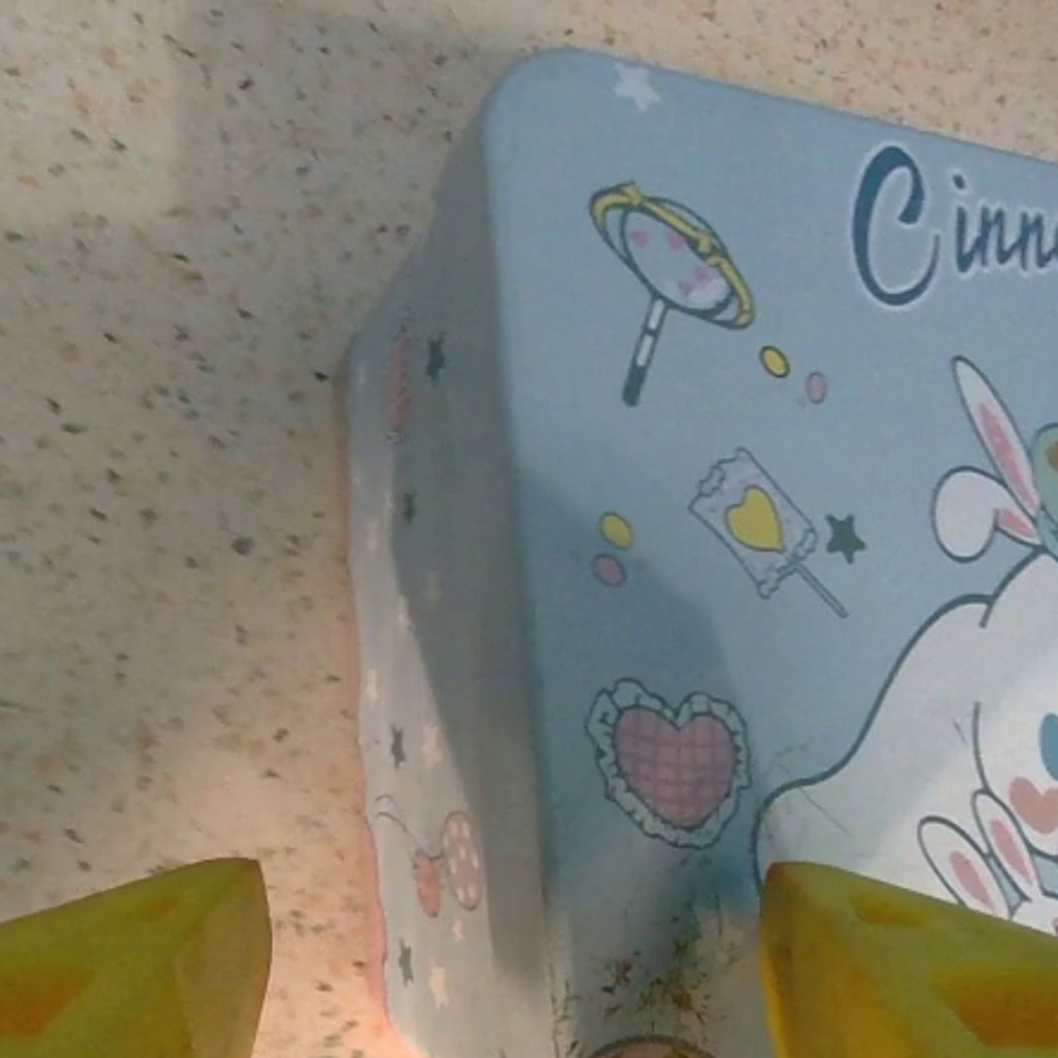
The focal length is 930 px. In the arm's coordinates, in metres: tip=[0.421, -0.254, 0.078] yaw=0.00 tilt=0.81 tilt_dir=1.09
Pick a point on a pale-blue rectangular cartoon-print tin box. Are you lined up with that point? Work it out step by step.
Pale-blue rectangular cartoon-print tin box: pixel (808, 447)
Spot straight below the gripper: (509, 913)
Gap right in the picture ≈ 0.031 m
Gap up in the picture ≈ 0.049 m
Picture right, in the arm's axes = (cos(yaw), sin(yaw)) = (cos(0.00), sin(0.00)) = (1.000, 0.000)
Picture up, in the arm's axes = (-sin(yaw), cos(yaw)) = (0.000, 1.000)
Move = gap right * picture right + gap up * picture up = 0.031 * (1.000, 0.000) + 0.049 * (0.000, 1.000) = (0.031, 0.049) m
Goal = tip + move = (0.421, -0.254) + (0.031, 0.049) = (0.452, -0.205) m
Length of the move = sqrt(0.031^2 + 0.049^2) = 0.058 m
Lined up (within 0.02 m)? 0.058 >= 0.02, so no
